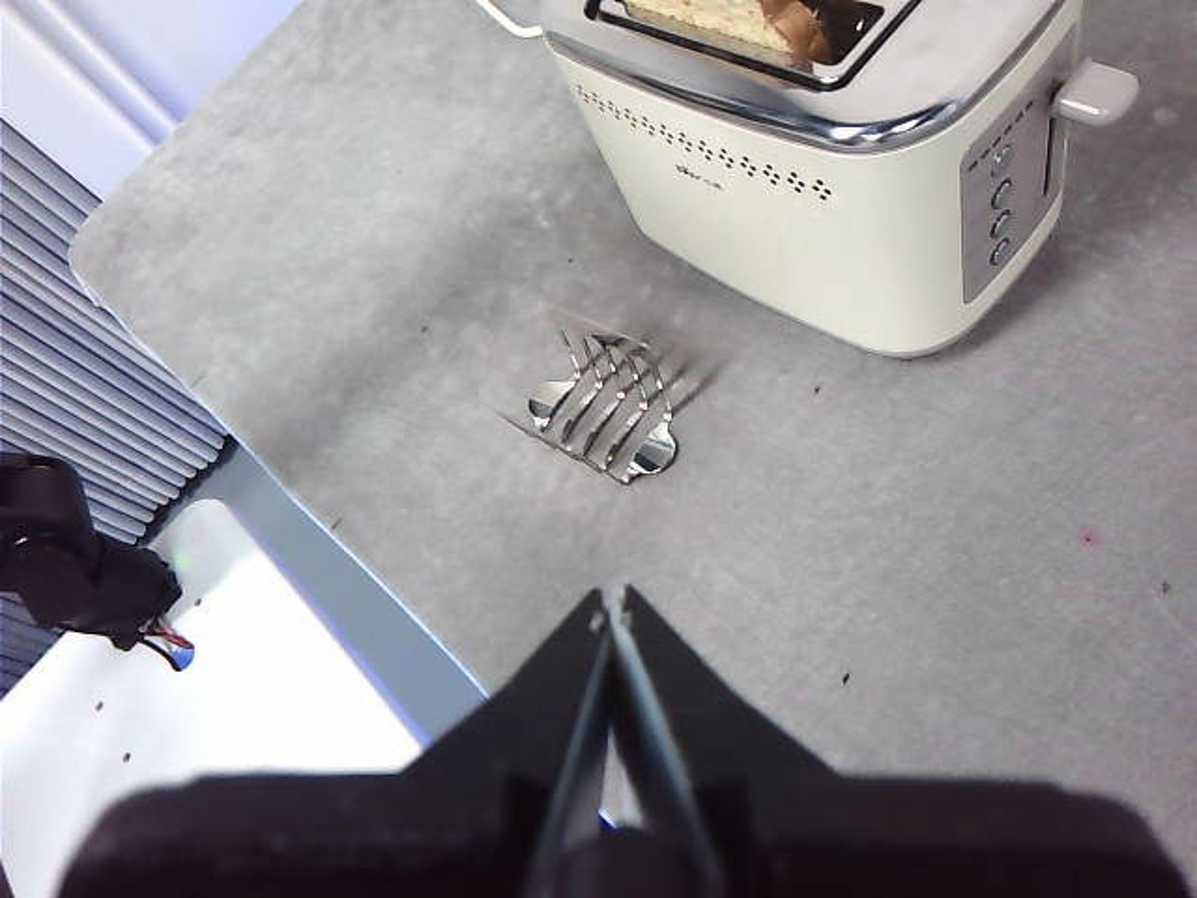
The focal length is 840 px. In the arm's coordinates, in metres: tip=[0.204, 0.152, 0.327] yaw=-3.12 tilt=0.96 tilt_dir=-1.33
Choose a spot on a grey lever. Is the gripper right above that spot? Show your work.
Grey lever: at (1098, 92)
Going straight down, the gripper lands at: (817, 868)
Offset right in the picture: about 0.161 m
Offset up in the picture: about 0.271 m
Picture right, in the arm's axes = (cos(yaw), sin(yaw)) = (cos(-3.12), sin(-3.12)) = (-1.000, -0.022)
Picture up, in the arm's axes = (-sin(yaw), cos(yaw)) = (0.022, -1.000)
Move = offset right * picture right + offset up * picture up = 0.161 * (-1.000, -0.022) + 0.271 * (0.022, -1.000) = (-0.155, -0.275) m
New position = tip + move = (0.204, 0.152) + (-0.155, -0.275) = (0.049, -0.123) m
Distance to move = sqrt((-0.155)^2 + (-0.275)^2) = 0.316 m
Lined up (within 0.02 m)? 0.316 >= 0.02, so no
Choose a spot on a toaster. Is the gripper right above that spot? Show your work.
Toaster: at (870, 188)
Going straight down, the gripper lands at: (817, 868)
Offset right in the picture: about 0.064 m
Offset up in the picture: about 0.235 m
Picture right, in the arm's axes = (cos(yaw), sin(yaw)) = (cos(-3.12), sin(-3.12)) = (-1.000, -0.022)
Picture up, in the arm's axes = (-sin(yaw), cos(yaw)) = (0.022, -1.000)
Move = offset right * picture right + offset up * picture up = 0.064 * (-1.000, -0.022) + 0.235 * (0.022, -1.000) = (-0.059, -0.236) m
New position = tip + move = (0.204, 0.152) + (-0.059, -0.236) = (0.145, -0.084) m
Distance to move = sqrt((-0.059)^2 + (-0.236)^2) = 0.243 m
Lined up (within 0.02 m)? 0.243 >= 0.02, so no
